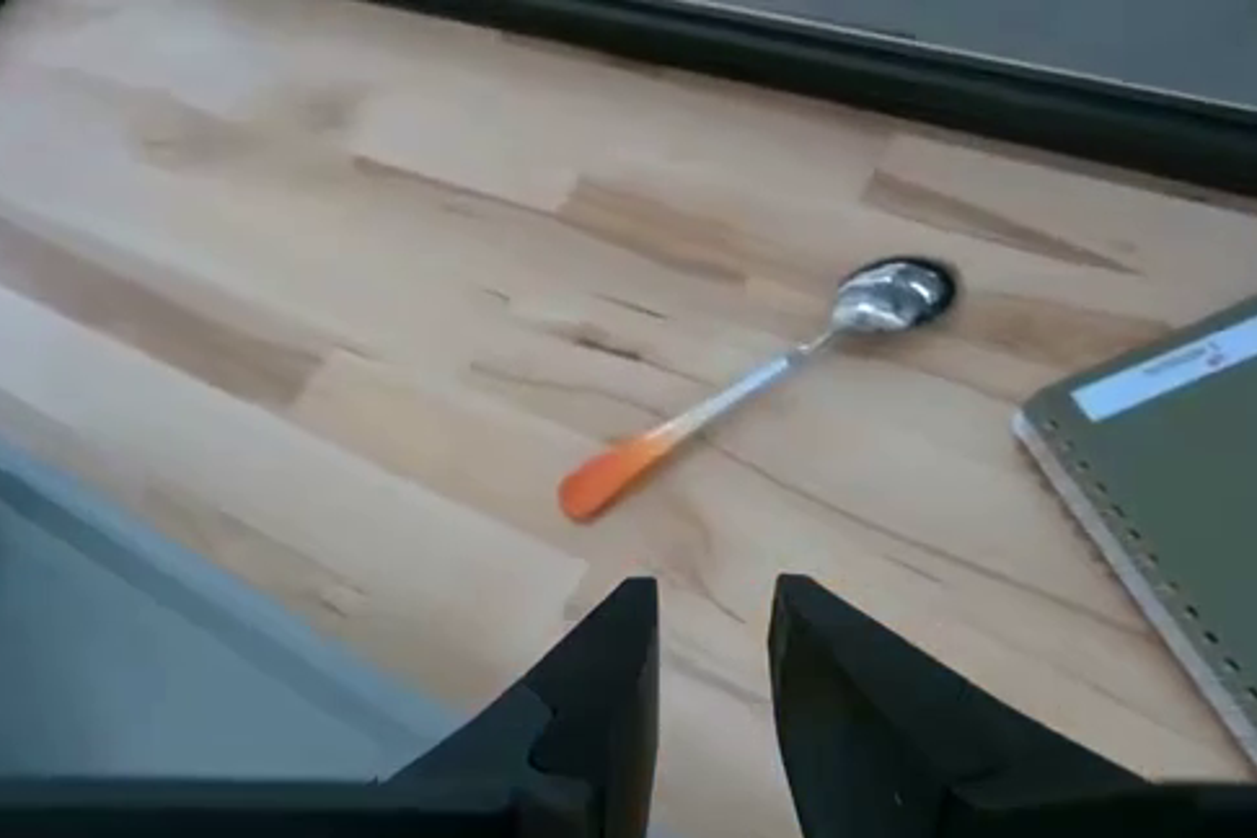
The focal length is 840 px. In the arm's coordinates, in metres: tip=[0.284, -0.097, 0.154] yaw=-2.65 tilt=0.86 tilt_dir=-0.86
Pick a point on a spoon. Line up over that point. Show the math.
Spoon: at (893, 298)
Spot straight below the gripper: (803, 777)
Gap right in the image ≈ 0.047 m
Gap up in the image ≈ 0.164 m
Image right, in the arm's axes = (cos(yaw), sin(yaw)) = (cos(-2.65), sin(-2.65)) = (-0.882, -0.472)
Image up, in the arm's axes = (-sin(yaw), cos(yaw)) = (0.472, -0.882)
Move = gap right × image right + gap up × image up = 0.047 × (-0.882, -0.472) + 0.164 × (0.472, -0.882) = (0.036, -0.167) m
New position = tip + move = (0.284, -0.097) + (0.036, -0.167) = (0.320, -0.264) m
Distance to move = √(0.036² + (-0.167)²) = 0.171 m
Lined up to begin with (within 0.02 m)? 0.171 ≥ 0.02, so no
